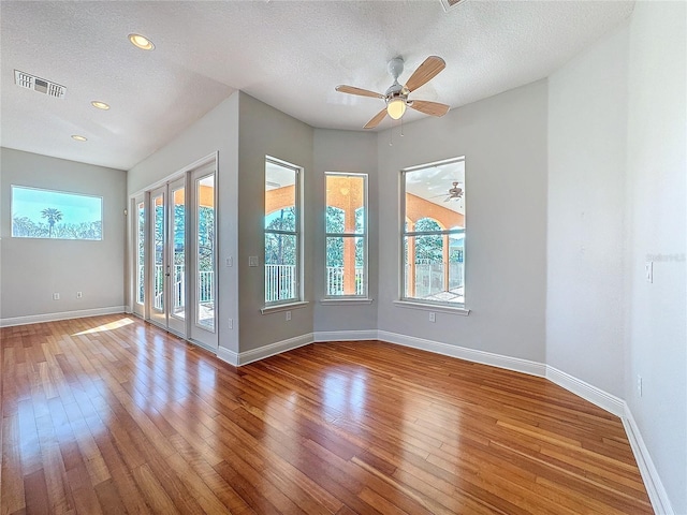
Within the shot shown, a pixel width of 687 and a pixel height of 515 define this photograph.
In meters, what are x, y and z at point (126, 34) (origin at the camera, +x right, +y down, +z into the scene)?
(-1.75, -1.79, 2.33)

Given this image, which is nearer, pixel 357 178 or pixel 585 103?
pixel 585 103

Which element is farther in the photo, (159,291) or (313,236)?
(159,291)

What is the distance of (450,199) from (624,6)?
1.98 metres

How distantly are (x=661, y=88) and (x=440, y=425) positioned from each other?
240 cm

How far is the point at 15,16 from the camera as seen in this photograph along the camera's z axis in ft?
7.07

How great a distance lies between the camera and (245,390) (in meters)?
2.59

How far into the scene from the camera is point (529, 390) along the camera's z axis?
261 cm

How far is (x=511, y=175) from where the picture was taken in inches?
121

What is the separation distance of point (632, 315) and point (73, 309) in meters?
7.97

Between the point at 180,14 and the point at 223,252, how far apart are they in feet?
7.03

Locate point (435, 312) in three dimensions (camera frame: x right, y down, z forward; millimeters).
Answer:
(1144, 689, 3619)

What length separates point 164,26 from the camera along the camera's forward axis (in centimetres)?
224

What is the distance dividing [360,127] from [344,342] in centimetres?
298

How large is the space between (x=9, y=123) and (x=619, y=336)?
7216 mm

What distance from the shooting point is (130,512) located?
4.39 feet

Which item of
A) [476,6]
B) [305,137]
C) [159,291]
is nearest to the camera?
[476,6]

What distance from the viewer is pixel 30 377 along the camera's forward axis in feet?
9.22

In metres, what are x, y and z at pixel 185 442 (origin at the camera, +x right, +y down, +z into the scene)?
(-1.01, 1.18, 1.85)

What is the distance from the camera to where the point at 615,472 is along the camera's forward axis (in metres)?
1.61

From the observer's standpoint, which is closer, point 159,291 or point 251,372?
point 251,372

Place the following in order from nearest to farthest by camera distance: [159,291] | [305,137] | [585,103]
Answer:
1. [585,103]
2. [305,137]
3. [159,291]

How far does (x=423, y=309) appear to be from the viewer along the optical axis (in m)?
3.71
